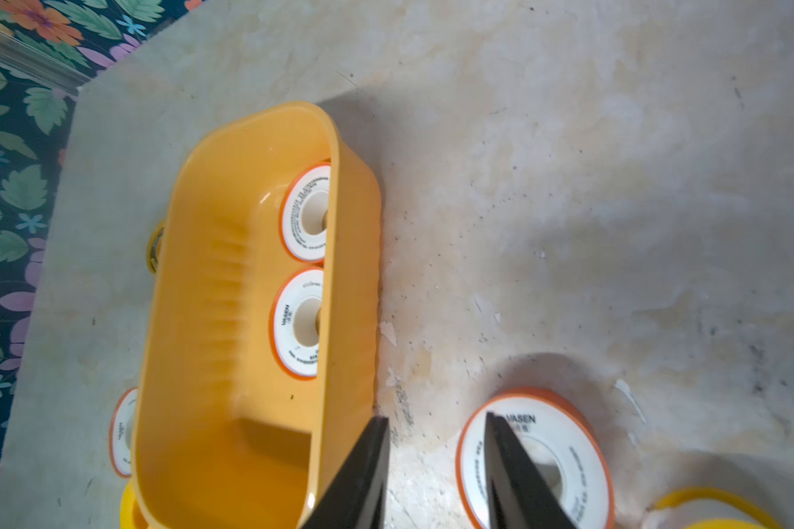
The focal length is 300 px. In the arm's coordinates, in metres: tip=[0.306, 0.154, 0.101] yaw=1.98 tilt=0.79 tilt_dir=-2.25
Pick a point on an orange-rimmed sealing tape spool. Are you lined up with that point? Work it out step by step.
Orange-rimmed sealing tape spool: pixel (552, 429)
Where the gripper would land if lowered straight down: (493, 388)
Error right in the image: about 0.032 m
Error up in the image: about -0.013 m
Image right, in the arm's axes = (cos(yaw), sin(yaw)) = (cos(1.98), sin(1.98)) = (-0.398, 0.917)
Image up, in the arm's axes = (-sin(yaw), cos(yaw)) = (-0.917, -0.398)
Move = error right * image right + error up * image up = 0.032 * (-0.398, 0.917) + (-0.013) * (-0.917, -0.398) = (-0.001, 0.035) m
Goal = tip + move = (0.306, 0.154) + (-0.001, 0.035) = (0.305, 0.189) m
Distance to move = sqrt((-0.001)^2 + 0.035^2) = 0.035 m
Lined up (within 0.02 m)? 0.035 >= 0.02, so no
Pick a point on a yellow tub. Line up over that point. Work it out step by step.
Yellow tub: pixel (245, 437)
Where the gripper would land if lowered straight down: (493, 388)
Error right in the image: about -0.202 m
Error up in the image: about -0.050 m
Image right, in the arm's axes = (cos(yaw), sin(yaw)) = (cos(1.98), sin(1.98)) = (-0.398, 0.917)
Image up, in the arm's axes = (-sin(yaw), cos(yaw)) = (-0.917, -0.398)
Move = error right * image right + error up * image up = -0.202 * (-0.398, 0.917) + (-0.050) * (-0.917, -0.398) = (0.126, -0.165) m
Goal = tip + move = (0.306, 0.154) + (0.126, -0.165) = (0.432, -0.011) m
Distance to move = sqrt(0.126^2 + (-0.165)^2) = 0.208 m
Already lined up (within 0.02 m)? 0.208 >= 0.02, so no
